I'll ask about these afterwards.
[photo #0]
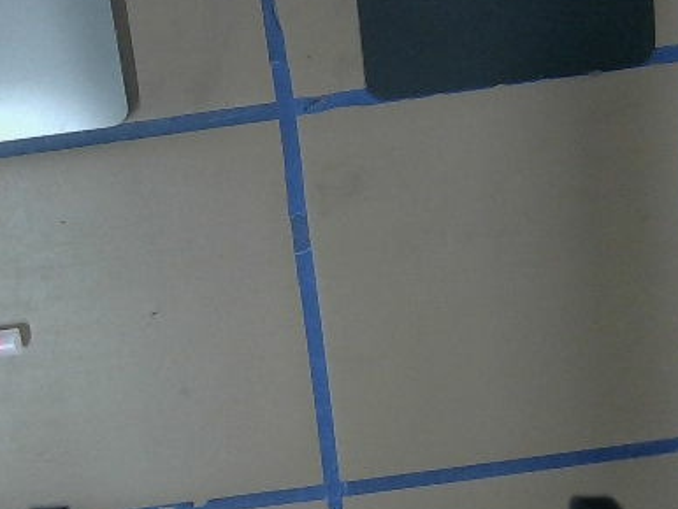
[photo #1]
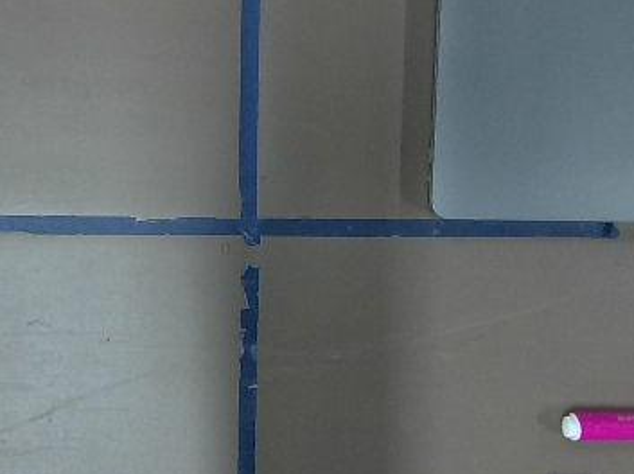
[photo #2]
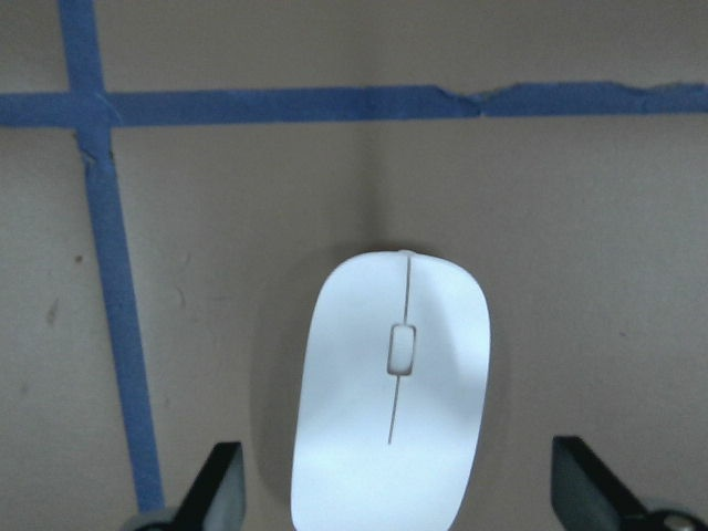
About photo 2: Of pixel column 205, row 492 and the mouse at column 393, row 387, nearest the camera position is pixel column 205, row 492.
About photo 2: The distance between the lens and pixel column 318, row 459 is 17 centimeters.
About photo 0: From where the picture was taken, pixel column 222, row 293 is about 47 centimeters away.
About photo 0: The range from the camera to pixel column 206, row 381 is 48 centimeters.
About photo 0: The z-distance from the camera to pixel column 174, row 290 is 47 centimeters.
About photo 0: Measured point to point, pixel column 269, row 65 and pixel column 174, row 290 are 14 centimeters apart.
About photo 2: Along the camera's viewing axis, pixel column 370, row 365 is 16 centimeters out.
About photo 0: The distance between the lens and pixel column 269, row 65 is 45 centimeters.
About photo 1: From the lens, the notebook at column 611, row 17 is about 46 centimeters away.
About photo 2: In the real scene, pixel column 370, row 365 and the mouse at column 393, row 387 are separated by 1 centimeter, point to point.
